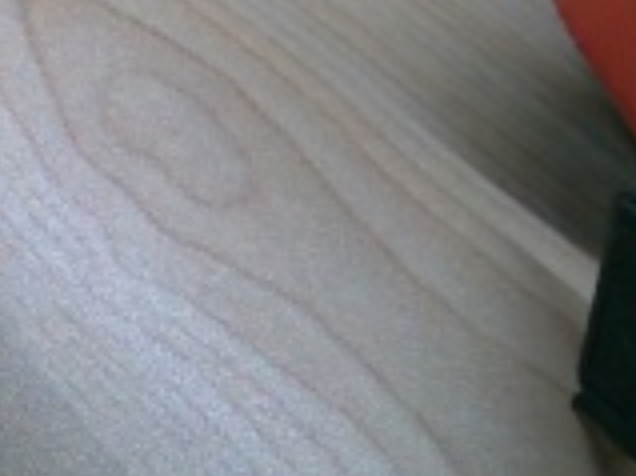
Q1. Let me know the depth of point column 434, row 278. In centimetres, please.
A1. 11 cm.

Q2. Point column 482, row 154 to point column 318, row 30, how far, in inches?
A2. 1 in.

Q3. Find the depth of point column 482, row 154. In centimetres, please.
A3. 12 cm.

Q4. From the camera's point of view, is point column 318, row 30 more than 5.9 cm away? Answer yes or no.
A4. Yes.

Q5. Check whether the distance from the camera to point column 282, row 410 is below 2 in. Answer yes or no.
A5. No.

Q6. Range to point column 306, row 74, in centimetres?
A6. 12 cm.

